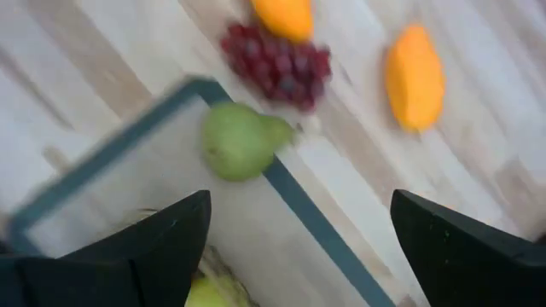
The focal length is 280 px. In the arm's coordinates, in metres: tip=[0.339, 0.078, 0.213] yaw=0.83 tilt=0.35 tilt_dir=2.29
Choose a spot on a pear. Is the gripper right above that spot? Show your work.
Pear: pixel (243, 135)
Spot straight below the gripper: (275, 168)
Gap right in the image ≈ -0.034 m
Gap up in the image ≈ 0.035 m
Image right, in the arm's axes = (cos(yaw), sin(yaw)) = (cos(0.83), sin(0.83)) = (0.675, 0.738)
Image up, in the arm's axes = (-sin(yaw), cos(yaw)) = (-0.738, 0.675)
Move = gap right · image right + gap up · image up = -0.034 · (0.675, 0.738) + 0.035 · (-0.738, 0.675) = (-0.049, -0.001) m
Target = tip + move = (0.339, 0.078) + (-0.049, -0.001) = (0.290, 0.077) m
Distance to move = √((-0.049)² + (-0.001)²) = 0.049 m
Lined up (within 0.02 m)? 0.049 ≥ 0.02, so no
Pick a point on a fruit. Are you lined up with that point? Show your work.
Fruit: pixel (414, 76)
Spot straight below the gripper: (275, 168)
Gap right in the image ≈ 0.145 m
Gap up in the image ≈ 0.100 m
Image right, in the arm's axes = (cos(yaw), sin(yaw)) = (cos(0.83), sin(0.83)) = (0.675, 0.738)
Image up, in the arm's axes = (-sin(yaw), cos(yaw)) = (-0.738, 0.675)
Move = gap right · image right + gap up · image up = 0.145 · (0.675, 0.738) + 0.100 · (-0.738, 0.675) = (0.024, 0.175) m
Target = tip + move = (0.339, 0.078) + (0.024, 0.175) = (0.363, 0.253) m
Distance to move = √(0.024² + 0.175²) = 0.177 m
Lined up (within 0.02 m)? 0.177 ≥ 0.02, so no
